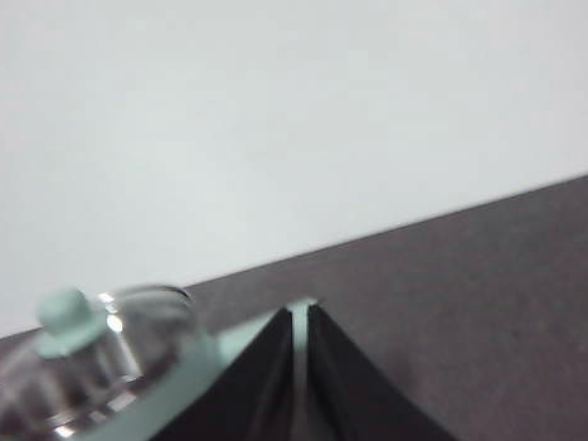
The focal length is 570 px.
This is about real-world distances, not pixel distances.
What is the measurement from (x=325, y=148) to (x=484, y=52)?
225 millimetres

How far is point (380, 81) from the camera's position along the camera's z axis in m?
0.697

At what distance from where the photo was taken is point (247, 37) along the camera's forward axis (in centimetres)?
68.2

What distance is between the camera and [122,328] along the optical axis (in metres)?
0.416

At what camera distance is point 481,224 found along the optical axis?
2.299 feet

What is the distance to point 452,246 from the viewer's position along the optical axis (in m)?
0.678

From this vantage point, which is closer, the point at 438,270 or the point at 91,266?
the point at 438,270

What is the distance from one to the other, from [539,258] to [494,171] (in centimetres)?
18.1

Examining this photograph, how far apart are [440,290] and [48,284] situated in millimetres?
560

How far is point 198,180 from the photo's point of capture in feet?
2.513

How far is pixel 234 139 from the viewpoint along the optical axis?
739mm

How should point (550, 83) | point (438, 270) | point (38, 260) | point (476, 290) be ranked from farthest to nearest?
point (38, 260) → point (550, 83) → point (438, 270) → point (476, 290)

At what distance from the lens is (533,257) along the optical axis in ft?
1.934

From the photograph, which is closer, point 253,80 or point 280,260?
point 253,80

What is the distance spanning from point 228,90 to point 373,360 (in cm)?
38.1

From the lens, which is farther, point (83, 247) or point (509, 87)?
point (83, 247)

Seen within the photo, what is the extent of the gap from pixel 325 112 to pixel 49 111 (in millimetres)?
355

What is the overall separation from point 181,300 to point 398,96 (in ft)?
1.373

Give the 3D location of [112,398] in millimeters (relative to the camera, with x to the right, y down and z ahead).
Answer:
(-101, 99, 325)

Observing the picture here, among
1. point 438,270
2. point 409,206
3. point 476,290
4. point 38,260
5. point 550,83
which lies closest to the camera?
point 476,290

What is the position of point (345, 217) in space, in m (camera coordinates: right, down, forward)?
(0.071, -0.004, 0.777)

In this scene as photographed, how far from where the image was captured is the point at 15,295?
840mm

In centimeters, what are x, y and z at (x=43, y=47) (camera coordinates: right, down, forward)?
(-30.9, -21.4, 69.6)
